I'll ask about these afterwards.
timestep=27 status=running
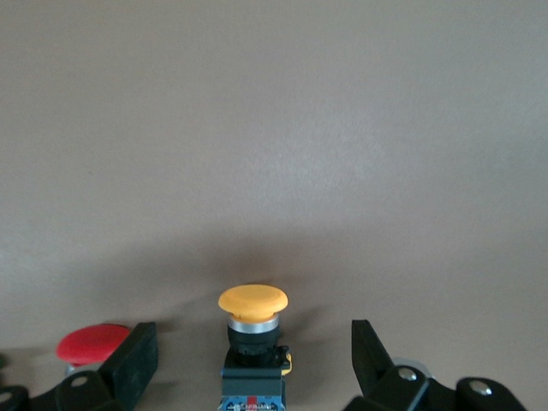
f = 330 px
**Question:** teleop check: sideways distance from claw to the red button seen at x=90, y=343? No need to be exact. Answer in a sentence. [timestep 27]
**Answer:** The side offset from the fingertips to the red button seen at x=90, y=343 works out to 0.10 metres left.

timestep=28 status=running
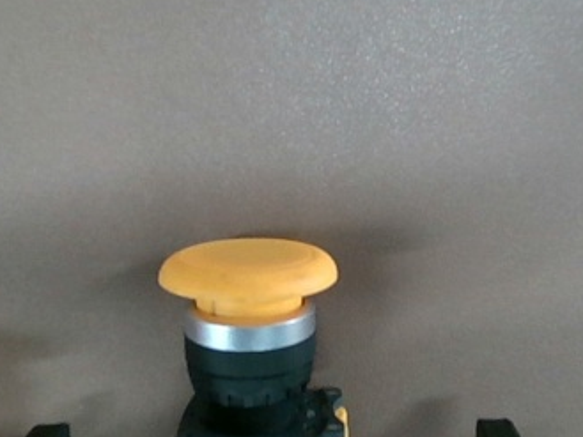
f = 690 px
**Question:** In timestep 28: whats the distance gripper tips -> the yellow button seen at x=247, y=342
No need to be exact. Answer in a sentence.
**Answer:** The Euclidean distance from the gripper fingertips to the yellow button seen at x=247, y=342 is 0.03 metres.

